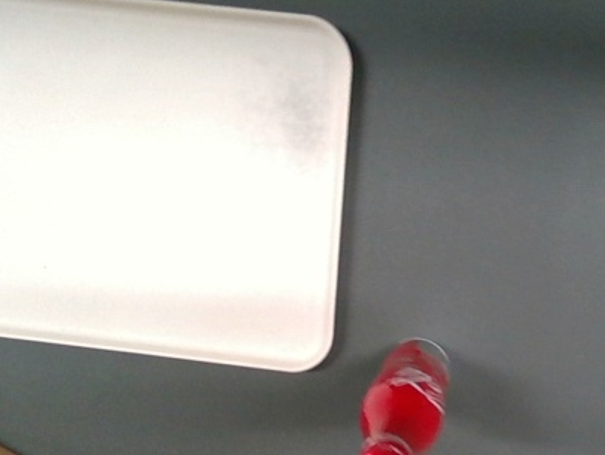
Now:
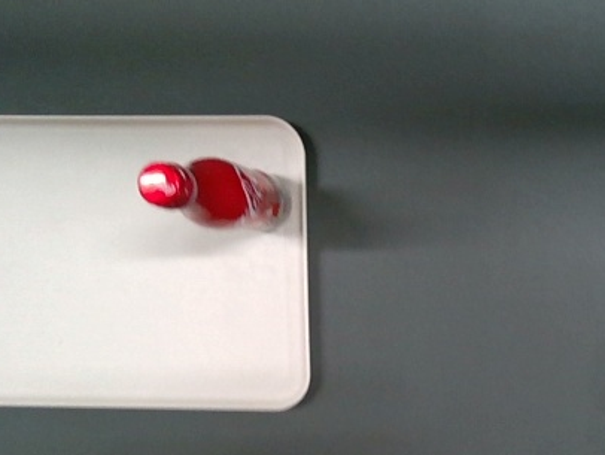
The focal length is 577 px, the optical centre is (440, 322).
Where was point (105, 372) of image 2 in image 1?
[95, 306]
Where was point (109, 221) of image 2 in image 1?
[110, 127]
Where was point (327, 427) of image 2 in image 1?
[346, 396]
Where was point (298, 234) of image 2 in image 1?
[334, 166]
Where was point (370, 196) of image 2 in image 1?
[425, 128]
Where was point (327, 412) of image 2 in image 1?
[348, 379]
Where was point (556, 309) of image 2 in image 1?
out of view
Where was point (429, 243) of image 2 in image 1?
[490, 193]
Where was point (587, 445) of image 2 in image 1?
out of view
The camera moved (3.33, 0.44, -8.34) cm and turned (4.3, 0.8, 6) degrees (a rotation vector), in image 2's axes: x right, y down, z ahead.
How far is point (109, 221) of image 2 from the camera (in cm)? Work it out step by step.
In image 1: (110, 127)
Lens distortion: small
Corrected for the turn = (110, 127) rotated by (-4.3, -0.8, -6) degrees = (90, 208)
Shift in x = 90 - 109 = -19 px
Pixels from centre = 90 - 440 = -350 px
Depth = (focal length · move right - pixels from centre · move ahead) / shift = (577 · 3.33 - (-350) · (-8.34)) / (-19) = (1921.41 - 2919) / (-19) = -997.59 / (-19) = 52.5 cm
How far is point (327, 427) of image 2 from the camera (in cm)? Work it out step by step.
In image 1: (346, 396)
Lens distortion: small
Corrected for the turn = (346, 396) rotated by (-4.3, -0.8, -6) degrees = (347, 451)
Shift in y = 451 - 427 = 24 px
Pixels from centre = 451 - 322 = 129 px
Depth = (focal length · move down - pixels from centre · move ahead) / shift = (577 · 0.44 - 129 · (-8.34)) / 24 = (253.88 - (-1075.86)) / 24 = 1329.74 / 24 = 55.4 cm
